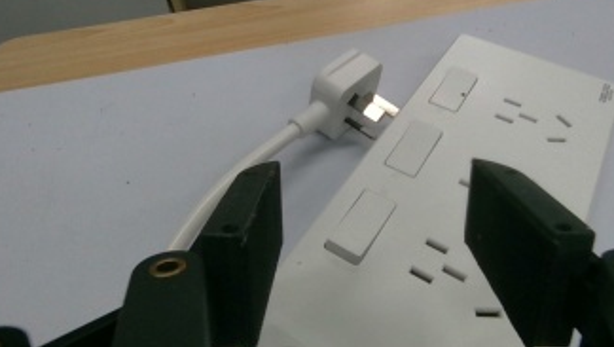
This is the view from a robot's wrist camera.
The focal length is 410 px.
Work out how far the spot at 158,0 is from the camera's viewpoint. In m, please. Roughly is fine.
~1.29m

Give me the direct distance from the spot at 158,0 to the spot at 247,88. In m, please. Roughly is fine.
~1.23m

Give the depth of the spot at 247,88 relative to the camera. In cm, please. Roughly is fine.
~24cm

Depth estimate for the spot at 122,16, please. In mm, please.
~1296mm

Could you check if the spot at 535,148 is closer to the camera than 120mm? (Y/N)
N

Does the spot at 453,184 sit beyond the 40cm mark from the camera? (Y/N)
N

